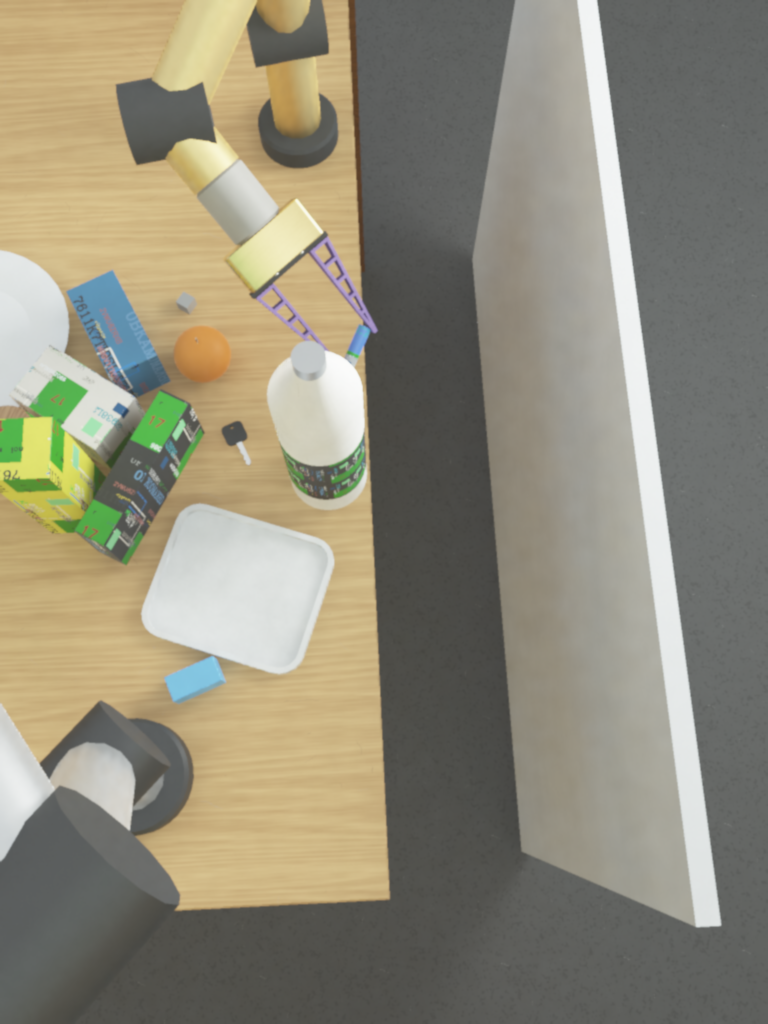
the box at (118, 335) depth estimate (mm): 1084
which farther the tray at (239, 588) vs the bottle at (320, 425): tray
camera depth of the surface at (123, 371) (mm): 1073
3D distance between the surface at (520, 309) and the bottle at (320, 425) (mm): 720
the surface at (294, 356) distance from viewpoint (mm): 817
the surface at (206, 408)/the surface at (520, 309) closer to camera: surface at (206, 408)
